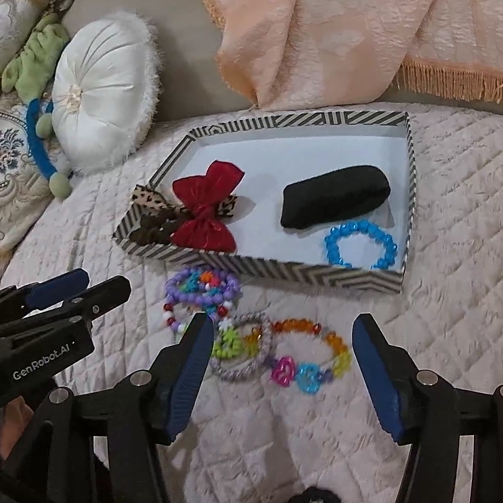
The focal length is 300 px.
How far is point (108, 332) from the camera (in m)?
0.277
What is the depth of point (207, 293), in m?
0.265
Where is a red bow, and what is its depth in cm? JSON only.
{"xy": [200, 193], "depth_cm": 30.7}
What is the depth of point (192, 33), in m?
0.462
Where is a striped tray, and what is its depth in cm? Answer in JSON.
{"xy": [282, 125], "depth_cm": 38.4}
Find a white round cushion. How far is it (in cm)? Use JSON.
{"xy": [107, 72], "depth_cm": 44.0}
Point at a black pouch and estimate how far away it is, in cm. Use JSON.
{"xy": [346, 193], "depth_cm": 25.9}
